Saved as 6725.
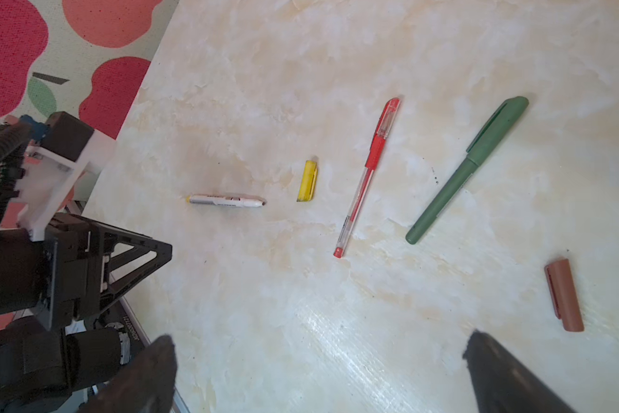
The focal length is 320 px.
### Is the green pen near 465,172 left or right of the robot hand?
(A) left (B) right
(B)

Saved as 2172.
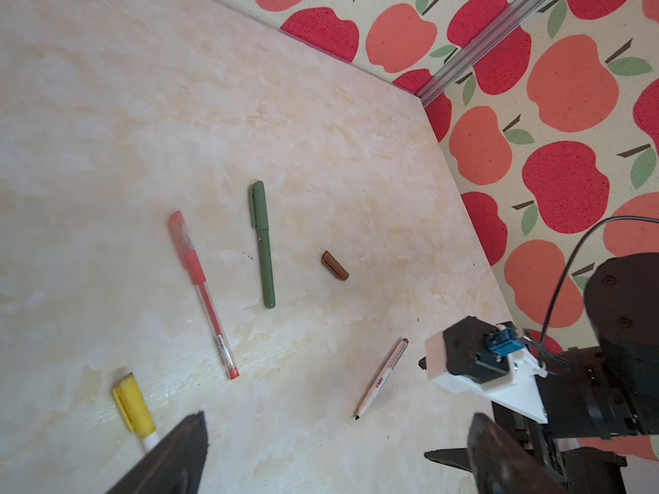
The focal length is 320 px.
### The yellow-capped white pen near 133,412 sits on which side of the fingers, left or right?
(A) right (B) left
(B)

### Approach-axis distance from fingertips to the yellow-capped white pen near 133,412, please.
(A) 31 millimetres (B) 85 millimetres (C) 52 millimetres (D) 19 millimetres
(B)

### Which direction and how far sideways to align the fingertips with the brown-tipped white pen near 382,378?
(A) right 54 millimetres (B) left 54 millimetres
(A)

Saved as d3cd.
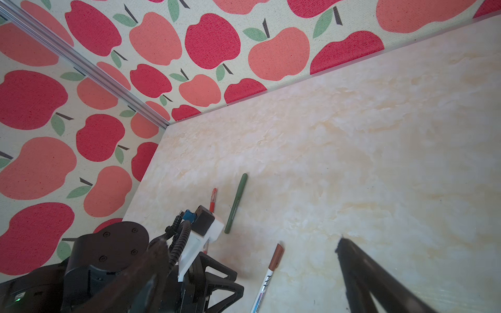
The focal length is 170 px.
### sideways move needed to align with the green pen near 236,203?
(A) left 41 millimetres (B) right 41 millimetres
(A)

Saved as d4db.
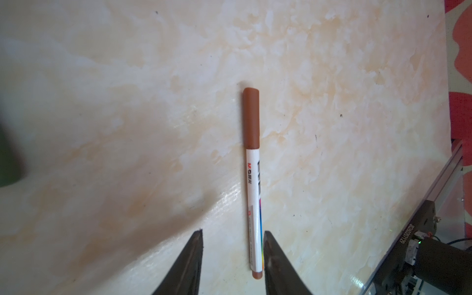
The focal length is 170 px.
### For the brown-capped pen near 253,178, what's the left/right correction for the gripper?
right 16 millimetres

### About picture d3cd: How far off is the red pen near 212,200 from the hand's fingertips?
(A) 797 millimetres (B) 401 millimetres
(B)

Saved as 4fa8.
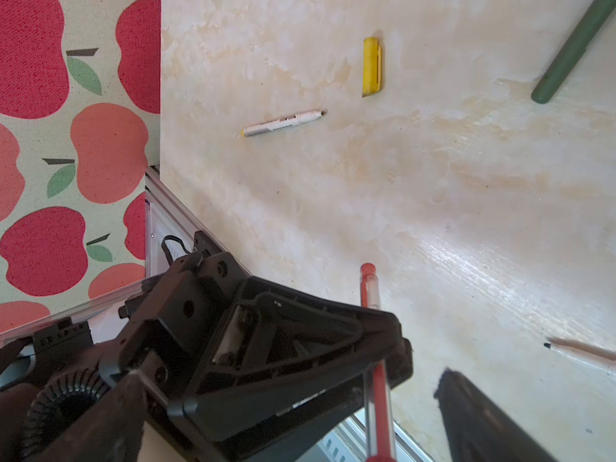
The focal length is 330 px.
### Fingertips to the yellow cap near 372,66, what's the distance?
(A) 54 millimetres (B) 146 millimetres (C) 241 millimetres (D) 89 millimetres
(C)

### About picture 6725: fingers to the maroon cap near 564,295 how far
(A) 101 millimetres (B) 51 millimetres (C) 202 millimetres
(C)

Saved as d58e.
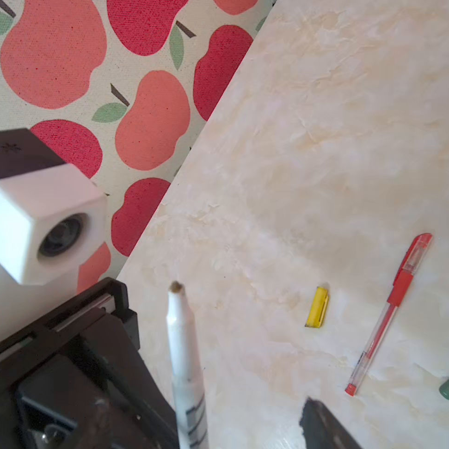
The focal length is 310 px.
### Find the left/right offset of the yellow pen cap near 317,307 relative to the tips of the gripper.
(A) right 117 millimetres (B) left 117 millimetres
(A)

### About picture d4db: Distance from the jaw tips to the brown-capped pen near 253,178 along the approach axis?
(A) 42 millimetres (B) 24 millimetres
(A)

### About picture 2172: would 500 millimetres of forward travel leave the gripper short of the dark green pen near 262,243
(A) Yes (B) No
(B)

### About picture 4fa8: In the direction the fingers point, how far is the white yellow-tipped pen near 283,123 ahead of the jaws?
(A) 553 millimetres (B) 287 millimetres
(B)

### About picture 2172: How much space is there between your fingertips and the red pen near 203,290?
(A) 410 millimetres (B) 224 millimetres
(B)

